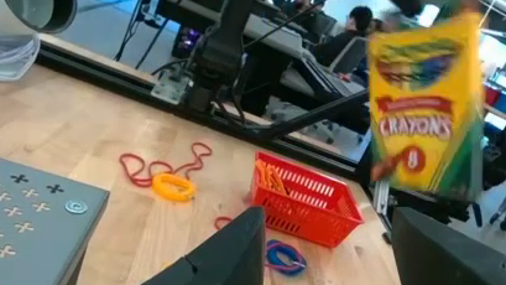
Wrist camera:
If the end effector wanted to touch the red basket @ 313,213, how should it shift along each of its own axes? Right 1.4cm / down 19.4cm / forward 35.7cm
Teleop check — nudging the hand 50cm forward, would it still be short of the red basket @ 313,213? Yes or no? No
